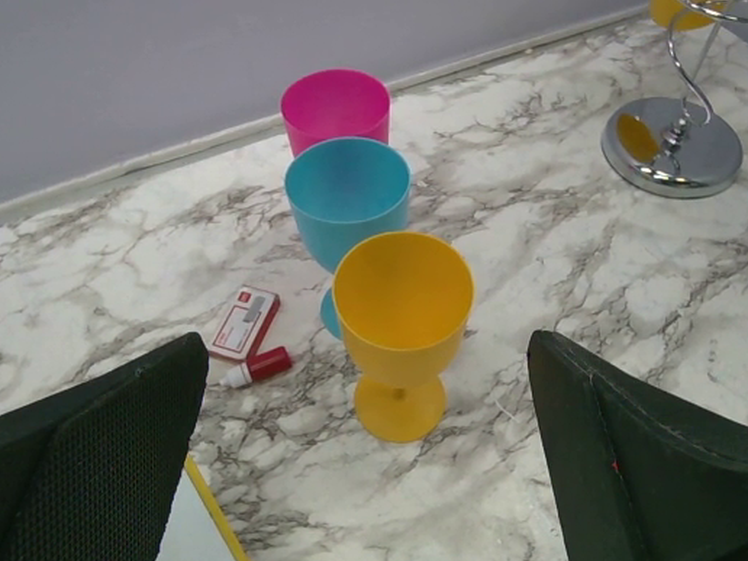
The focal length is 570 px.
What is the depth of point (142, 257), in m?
0.556
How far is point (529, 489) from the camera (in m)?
0.422
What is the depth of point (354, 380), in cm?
47.6
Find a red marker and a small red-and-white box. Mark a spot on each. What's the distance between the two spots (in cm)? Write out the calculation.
Red marker: pixel (263, 367), depth ≈ 46.6 cm
Small red-and-white box: pixel (250, 316), depth ≈ 49.6 cm
Gap across the image ≈ 4.3 cm
Depth gap = 49.6 - 46.6 = 3.0 cm
Total distance = sqrt(gap across the image^2 + depth gap^2) = sqrt(4.3^2 + 3.0^2) = 5.2 cm
